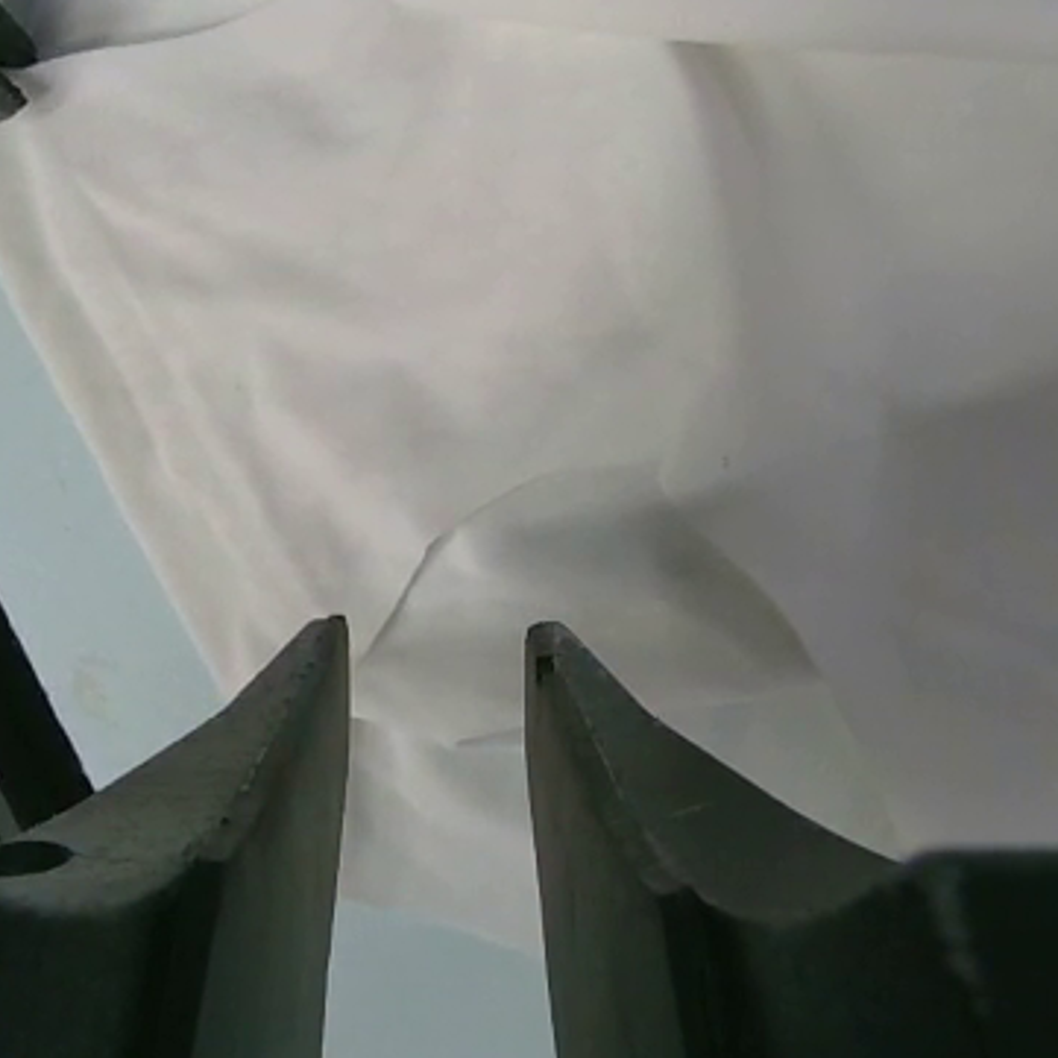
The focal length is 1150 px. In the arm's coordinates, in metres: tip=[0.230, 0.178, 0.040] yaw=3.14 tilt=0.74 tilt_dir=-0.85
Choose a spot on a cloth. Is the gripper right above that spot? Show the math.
Cloth: at (877, 353)
Going straight down, the gripper lands at: (535, 570)
Error right in the picture ≈ 0.046 m
Error up in the picture ≈ 0.039 m
Picture right, in the arm's axes = (cos(yaw), sin(yaw)) = (cos(3.14), sin(3.14)) = (-1.000, 0.002)
Picture up, in the arm's axes = (-sin(yaw), cos(yaw)) = (-0.002, -1.000)
Move = error right × picture right + error up × picture up = 0.046 × (-1.000, 0.002) + 0.039 × (-0.002, -1.000) = (-0.046, -0.039) m
Target = tip + move = (0.230, 0.178) + (-0.046, -0.039) = (0.184, 0.139) m
Distance to move = √((-0.046)² + (-0.039)²) = 0.060 m
Lined up (within 0.02 m)? 0.060 ≥ 0.02, so no
